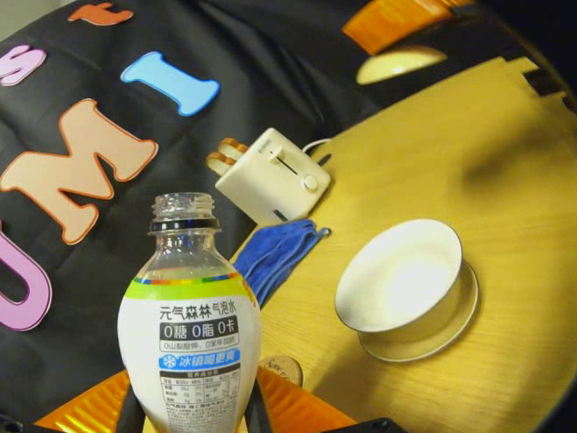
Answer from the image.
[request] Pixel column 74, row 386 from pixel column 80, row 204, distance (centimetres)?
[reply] Approximately 56.2 centimetres.
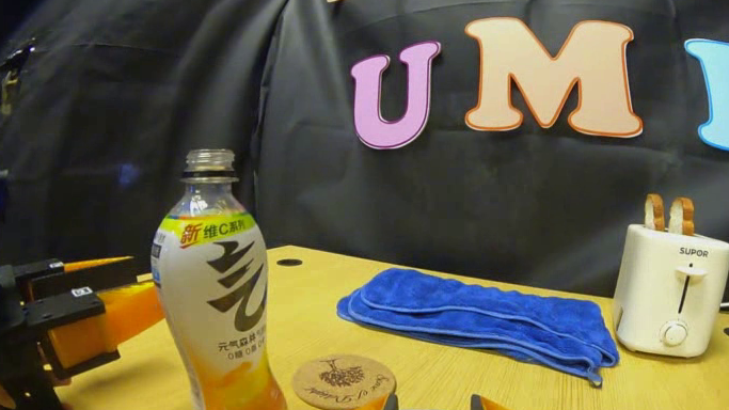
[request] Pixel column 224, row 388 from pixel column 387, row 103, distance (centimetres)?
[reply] Approximately 83.6 centimetres.
